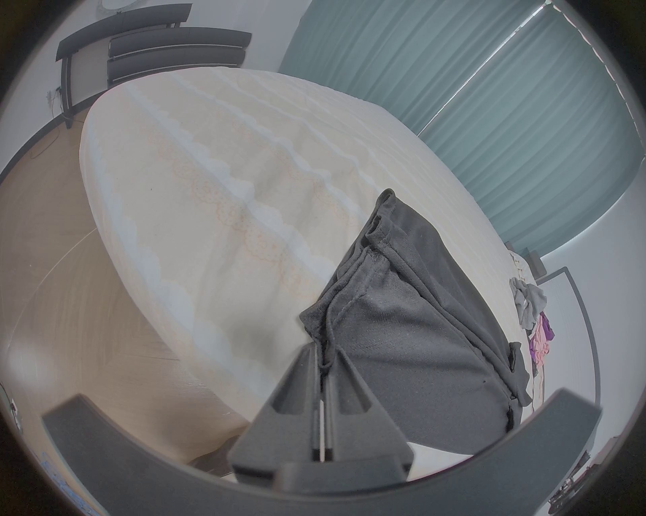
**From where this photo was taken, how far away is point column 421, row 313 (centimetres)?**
14.9

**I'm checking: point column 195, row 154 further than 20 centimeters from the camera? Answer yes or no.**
No

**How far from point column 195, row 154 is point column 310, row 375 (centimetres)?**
17.1

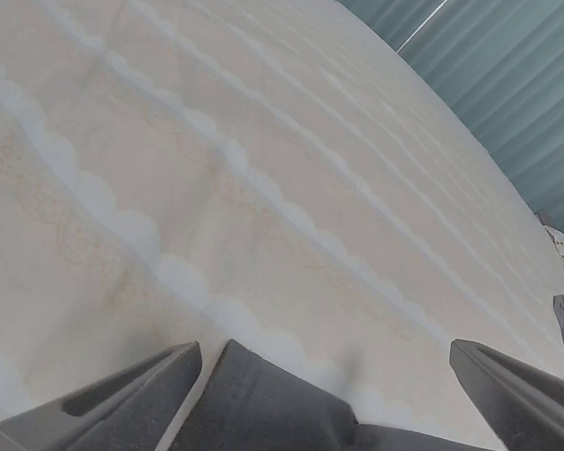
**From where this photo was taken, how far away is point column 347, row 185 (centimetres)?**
22.0

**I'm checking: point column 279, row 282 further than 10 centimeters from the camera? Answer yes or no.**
Yes

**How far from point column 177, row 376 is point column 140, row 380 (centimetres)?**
1.7

